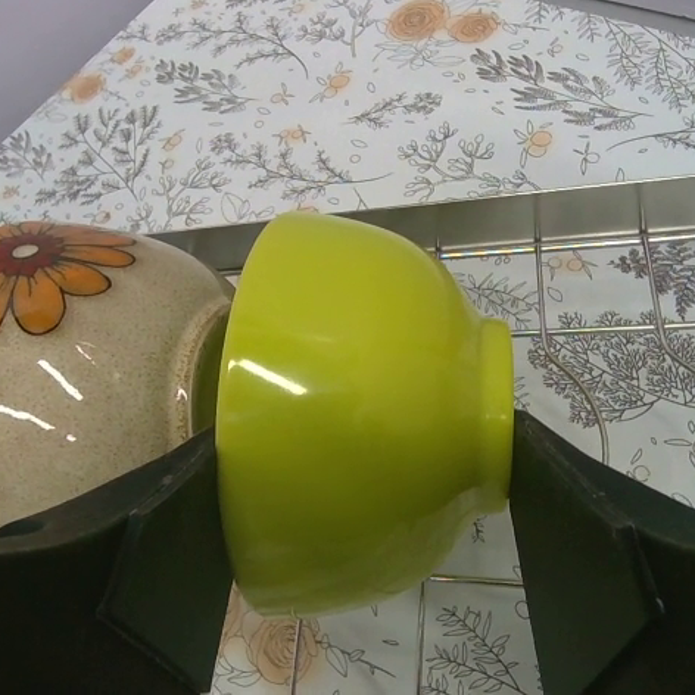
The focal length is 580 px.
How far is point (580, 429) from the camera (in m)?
0.23
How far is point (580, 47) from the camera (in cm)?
32.0
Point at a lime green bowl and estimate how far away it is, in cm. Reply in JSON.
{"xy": [362, 429], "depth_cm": 11.5}
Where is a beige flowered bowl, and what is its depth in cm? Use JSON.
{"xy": [68, 340], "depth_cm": 13.1}
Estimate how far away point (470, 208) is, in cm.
20.0
